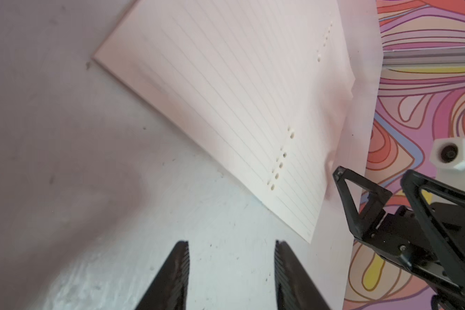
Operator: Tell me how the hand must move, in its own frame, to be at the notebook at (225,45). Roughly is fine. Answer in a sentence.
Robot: I'd say 0.00 m to the left, 0.06 m up and 0.08 m forward.
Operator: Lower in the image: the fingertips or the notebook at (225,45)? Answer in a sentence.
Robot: The fingertips are lower in the image.
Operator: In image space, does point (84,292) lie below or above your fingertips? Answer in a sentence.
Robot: In the camera image, point (84,292) is below the fingertips.
